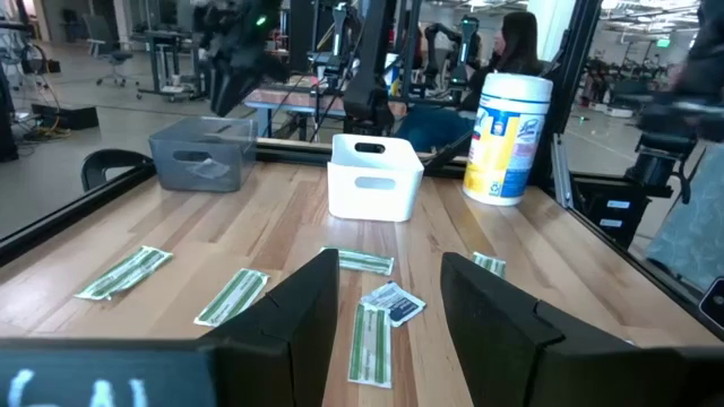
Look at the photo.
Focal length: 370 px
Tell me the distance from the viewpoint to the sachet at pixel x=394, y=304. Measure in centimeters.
37.0
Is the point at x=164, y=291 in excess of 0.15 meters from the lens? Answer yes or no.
yes
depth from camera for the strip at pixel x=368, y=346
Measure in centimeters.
31.5
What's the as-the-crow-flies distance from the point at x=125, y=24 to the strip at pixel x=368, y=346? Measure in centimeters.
598.7
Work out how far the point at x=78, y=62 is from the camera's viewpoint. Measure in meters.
4.535
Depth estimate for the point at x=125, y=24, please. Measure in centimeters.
474.7
